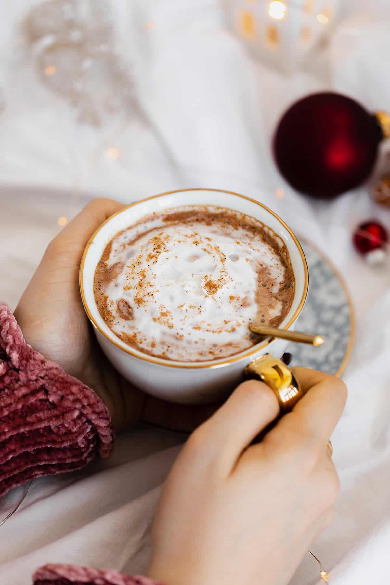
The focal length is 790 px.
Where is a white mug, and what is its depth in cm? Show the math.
Position in the image: (172, 371)
Edge pixels: (162, 397), (220, 190)
Apparent size = √((220 - 162)² + (397 - 190)²) = 215 px
Physical size ≈ 9.9 cm
Depth = focal length · physical size / apparent size = 790 · 9.9 / 215 = 36.4 cm
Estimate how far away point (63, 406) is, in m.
0.37
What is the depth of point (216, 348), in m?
0.35
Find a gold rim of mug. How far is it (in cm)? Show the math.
Position in the image: (188, 363)
Edge pixels: (82, 300), (307, 280)
Apparent size = √((307 - 82)² + (300 - 280)²) = 226 px
Physical size ≈ 9.7 cm
Depth = focal length · physical size / apparent size = 790 · 9.7 / 226 = 33.9 cm
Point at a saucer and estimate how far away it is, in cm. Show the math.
Position in the image: (324, 317)
Edge pixels: (322, 253), (327, 373)
Apparent size = √((327 - 322)² + (373 - 253)²) = 120 px
Physical size ≈ 7.3 cm
Depth = focal length · physical size / apparent size = 790 · 7.3 / 120 = 48.1 cm
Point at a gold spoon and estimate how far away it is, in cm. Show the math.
Position in the image: (286, 334)
Edge pixels: (249, 327), (323, 342)
Apparent size = √((323 - 249)² + (342 - 327)²) = 76 px
Physical size ≈ 3.2 cm
Depth = focal length · physical size / apparent size = 790 · 3.2 / 76 = 33.3 cm
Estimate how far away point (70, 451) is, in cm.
38.4
